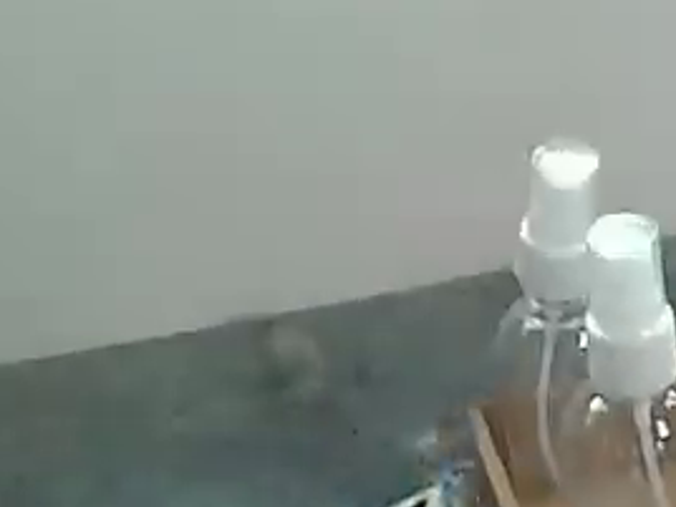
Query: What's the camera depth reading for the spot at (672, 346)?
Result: 270 millimetres
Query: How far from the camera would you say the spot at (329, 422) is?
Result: 454 millimetres
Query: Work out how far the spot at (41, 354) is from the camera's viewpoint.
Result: 538 millimetres
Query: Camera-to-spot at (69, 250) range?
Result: 515 millimetres
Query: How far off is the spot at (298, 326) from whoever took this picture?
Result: 524 millimetres
